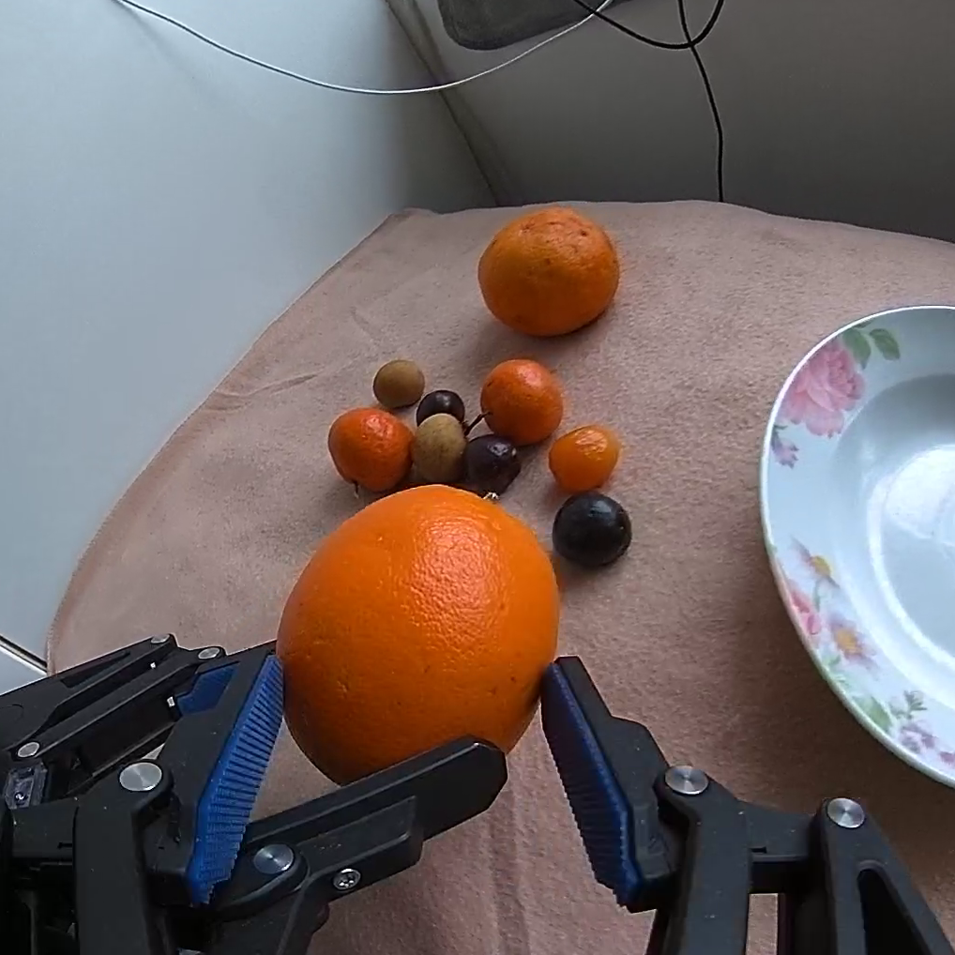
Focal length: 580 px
how wide the small fruit at 368,441 is? (in centimetres) 3.9 centimetres
How do the big orange at 420,623 and the plate compare, which is closer to the camera? the big orange
Could you estimate how far the small fruit at 368,441 is from the camera? (in centimetres) 25.1 centimetres
